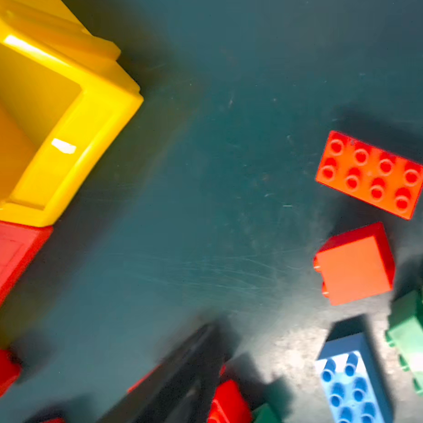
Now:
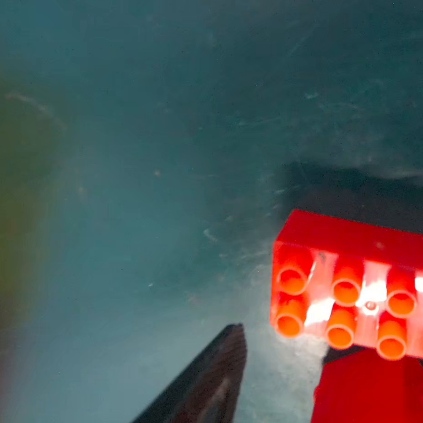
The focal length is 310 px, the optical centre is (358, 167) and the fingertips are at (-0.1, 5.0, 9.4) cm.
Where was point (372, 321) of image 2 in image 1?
[369, 179]
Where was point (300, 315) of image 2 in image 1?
[334, 169]
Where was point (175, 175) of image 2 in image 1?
[282, 103]
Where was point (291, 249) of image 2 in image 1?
[336, 137]
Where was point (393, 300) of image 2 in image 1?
[381, 166]
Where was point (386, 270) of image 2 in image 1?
[380, 154]
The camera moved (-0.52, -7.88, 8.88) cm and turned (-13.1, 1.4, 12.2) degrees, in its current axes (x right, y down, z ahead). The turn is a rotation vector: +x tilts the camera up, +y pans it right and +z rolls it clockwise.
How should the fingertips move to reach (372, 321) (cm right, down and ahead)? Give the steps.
Match in image 1: (369, 179)
Lens distortion: small
Without the rotation = (369, 179) rotated by (13.1, -1.4, -12.2) degrees = (356, 106)
Parallax in y = 106 - 321 = -215 px
Pixels from centre = 106 - 167 = -61 px
Depth = (focal length * move down - pixels from centre * move ahead) / parallax = (310 * (-7.88) - (-61) * 8.88) / (-215) = (-2442.8 - (-541.68)) / (-215) = -1901.12 / (-215) = 8.8 cm
Right of the camera: about 0.4 cm
Down from the camera: about 4.1 cm
From the fingertips = (right, down, depth) - fingertips = (0.4, 4.1, 8.8) - (-0.1, 5.0, 9.4) = (0.5, -0.9, -0.6) cm
Between the fingers? maybe
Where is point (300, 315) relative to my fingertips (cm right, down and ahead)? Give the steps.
Match in image 1: (334, 169)
Lens distortion: small
Without the rotation = (334, 169) rotated by (13.1, -1.4, -12.2) degrees = (319, 104)
Parallax in y = 104 - 315 = -211 px
Pixels from centre = 104 - 167 = -63 px
Depth = (focal length * move down - pixels from centre * move ahead) / parallax = (310 * (-7.88) - (-63) * 8.88) / (-211) = (-2442.8 - (-559.44)) / (-211) = -1883.36 / (-211) = 8.9 cm
Right of the camera: about -1.7 cm
Down from the camera: about 4.0 cm
From the fingertips = (right, down, depth) - fingertips = (-1.7, 4.0, 8.9) - (-0.1, 5.0, 9.4) = (-1.6, -1.0, -0.5) cm
Between the fingers? maybe
